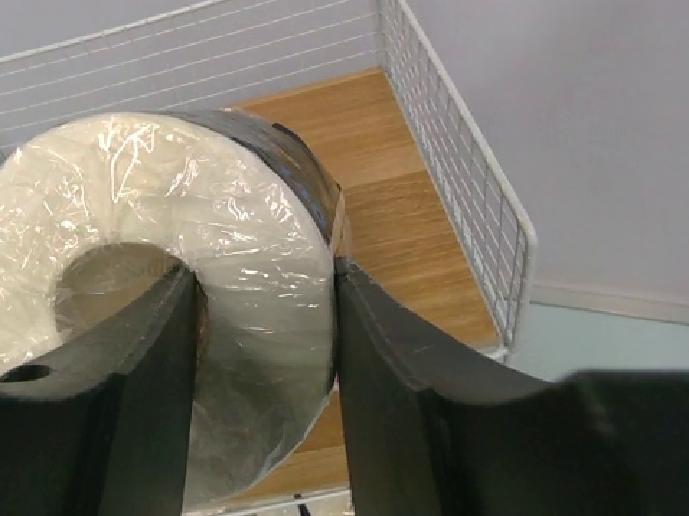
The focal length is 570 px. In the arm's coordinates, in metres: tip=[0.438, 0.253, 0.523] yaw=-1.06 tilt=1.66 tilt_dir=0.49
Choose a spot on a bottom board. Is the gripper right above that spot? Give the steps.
Bottom board: at (348, 117)
Going straight down, the gripper lands at: (265, 265)
Gap right in the picture: about 0.026 m
Gap up in the picture: about 0.169 m
Picture right, in the arm's axes = (cos(yaw), sin(yaw)) = (cos(-1.06), sin(-1.06)) = (0.489, -0.872)
Picture up, in the arm's axes = (-sin(yaw), cos(yaw)) = (0.872, 0.489)
Move = gap right * picture right + gap up * picture up = 0.026 * (0.489, -0.872) + 0.169 * (0.872, 0.489) = (0.160, 0.060) m
New position = tip + move = (0.438, 0.253) + (0.160, 0.060) = (0.598, 0.313) m
Length of the move = sqrt(0.160^2 + 0.060^2) = 0.171 m
Lined up (within 0.02 m)? 0.171 >= 0.02, so no
